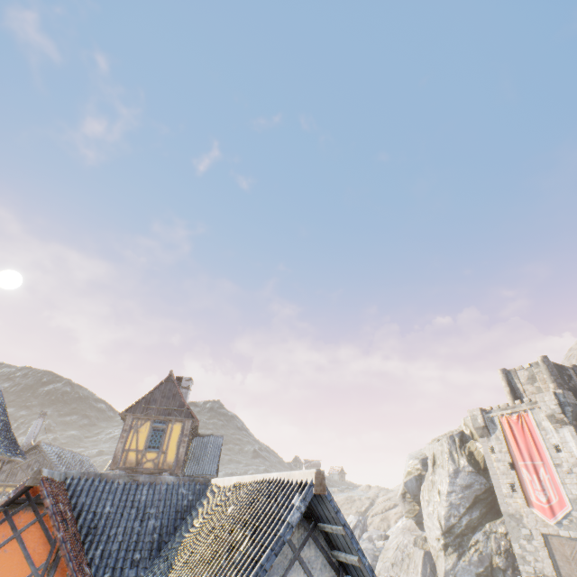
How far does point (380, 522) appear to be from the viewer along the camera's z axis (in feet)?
186

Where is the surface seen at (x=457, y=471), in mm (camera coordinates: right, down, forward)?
(19739, 21423, 33688)

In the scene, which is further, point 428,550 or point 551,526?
point 428,550

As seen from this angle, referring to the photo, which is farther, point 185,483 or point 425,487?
point 425,487

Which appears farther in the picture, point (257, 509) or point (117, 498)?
point (117, 498)

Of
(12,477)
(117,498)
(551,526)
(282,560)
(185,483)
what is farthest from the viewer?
(551,526)

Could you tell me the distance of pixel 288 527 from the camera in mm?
4098

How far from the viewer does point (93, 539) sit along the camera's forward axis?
304 inches

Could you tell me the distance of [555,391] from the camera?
27.0 meters

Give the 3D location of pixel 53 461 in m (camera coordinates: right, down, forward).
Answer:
(-19.18, 14.10, 23.56)

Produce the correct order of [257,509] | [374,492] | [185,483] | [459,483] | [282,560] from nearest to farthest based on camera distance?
1. [282,560]
2. [257,509]
3. [185,483]
4. [459,483]
5. [374,492]

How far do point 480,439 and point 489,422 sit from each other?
2214mm

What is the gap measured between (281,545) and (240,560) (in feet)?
2.85

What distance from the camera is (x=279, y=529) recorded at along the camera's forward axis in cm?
420

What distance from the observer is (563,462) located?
25281 millimetres

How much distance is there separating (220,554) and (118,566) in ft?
15.5

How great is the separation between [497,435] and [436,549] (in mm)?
15194

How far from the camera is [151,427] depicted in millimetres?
18797

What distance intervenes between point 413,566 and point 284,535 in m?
45.7

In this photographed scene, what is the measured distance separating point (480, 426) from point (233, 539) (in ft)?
120

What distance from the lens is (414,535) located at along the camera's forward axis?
38.5m

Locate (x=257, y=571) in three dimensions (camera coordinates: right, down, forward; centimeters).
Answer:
(-40, 365, 373)

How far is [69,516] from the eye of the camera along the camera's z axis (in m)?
7.49
